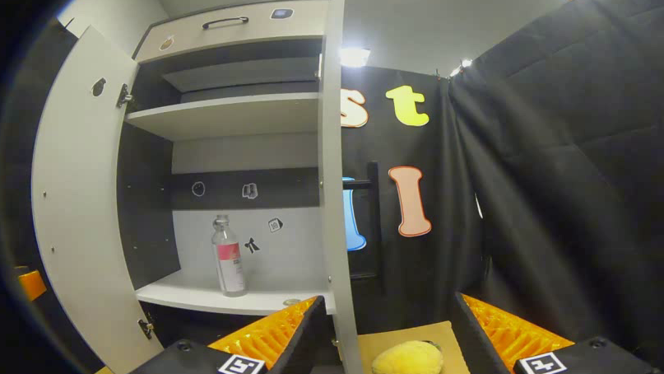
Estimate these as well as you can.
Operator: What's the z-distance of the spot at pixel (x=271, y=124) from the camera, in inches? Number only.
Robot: 23.3
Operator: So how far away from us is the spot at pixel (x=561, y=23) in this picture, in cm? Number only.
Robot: 45.0
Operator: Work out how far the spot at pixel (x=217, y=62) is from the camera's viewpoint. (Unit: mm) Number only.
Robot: 518
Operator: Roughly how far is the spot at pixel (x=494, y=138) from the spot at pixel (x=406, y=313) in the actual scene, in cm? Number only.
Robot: 86.6
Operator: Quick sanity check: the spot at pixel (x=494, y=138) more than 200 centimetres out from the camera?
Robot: no
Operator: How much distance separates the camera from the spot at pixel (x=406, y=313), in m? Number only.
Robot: 0.890
